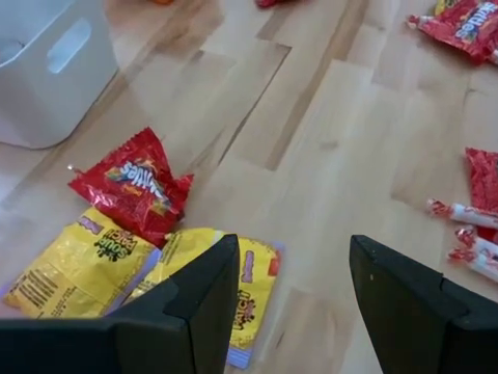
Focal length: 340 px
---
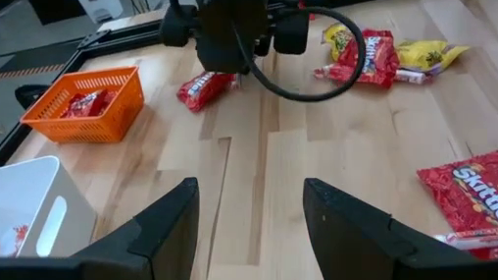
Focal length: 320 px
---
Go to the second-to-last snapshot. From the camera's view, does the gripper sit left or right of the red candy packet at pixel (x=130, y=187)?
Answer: Right
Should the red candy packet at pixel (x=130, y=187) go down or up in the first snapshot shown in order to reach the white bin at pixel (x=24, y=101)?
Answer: Up
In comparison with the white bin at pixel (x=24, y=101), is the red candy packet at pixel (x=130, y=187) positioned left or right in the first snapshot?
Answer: Right
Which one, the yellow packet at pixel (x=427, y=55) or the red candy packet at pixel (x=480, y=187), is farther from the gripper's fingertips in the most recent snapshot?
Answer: The yellow packet
